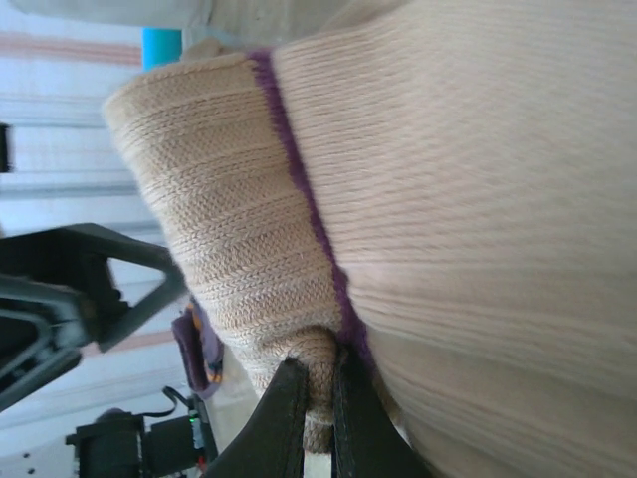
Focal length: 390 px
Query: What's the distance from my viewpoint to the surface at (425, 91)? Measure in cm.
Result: 7.0 centimetres
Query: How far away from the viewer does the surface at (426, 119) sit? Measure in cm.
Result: 7.0 centimetres
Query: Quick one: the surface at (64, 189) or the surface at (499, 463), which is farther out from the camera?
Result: the surface at (64, 189)
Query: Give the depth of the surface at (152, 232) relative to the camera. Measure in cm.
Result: 72.9 centimetres
